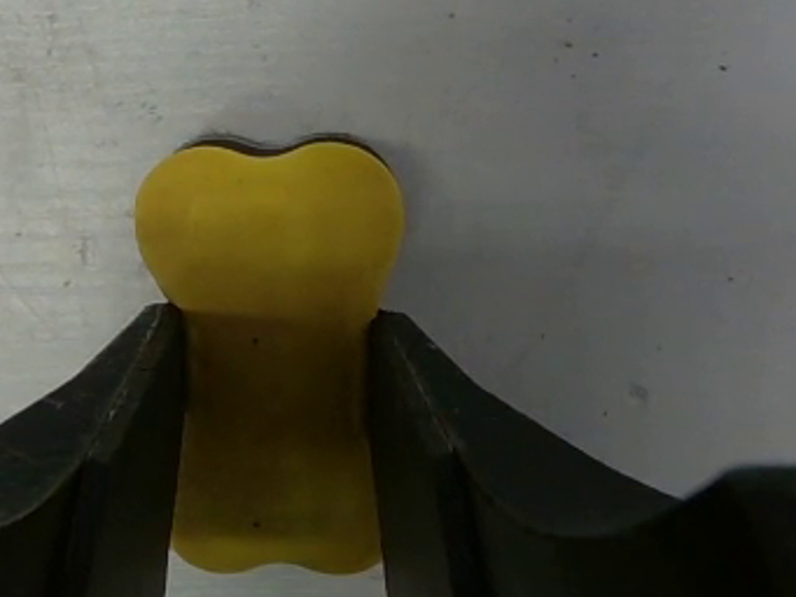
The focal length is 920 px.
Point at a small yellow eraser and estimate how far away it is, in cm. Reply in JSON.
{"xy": [267, 229], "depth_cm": 13.1}
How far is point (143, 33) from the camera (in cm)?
14.7
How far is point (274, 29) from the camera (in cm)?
14.6
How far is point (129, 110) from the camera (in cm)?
15.1
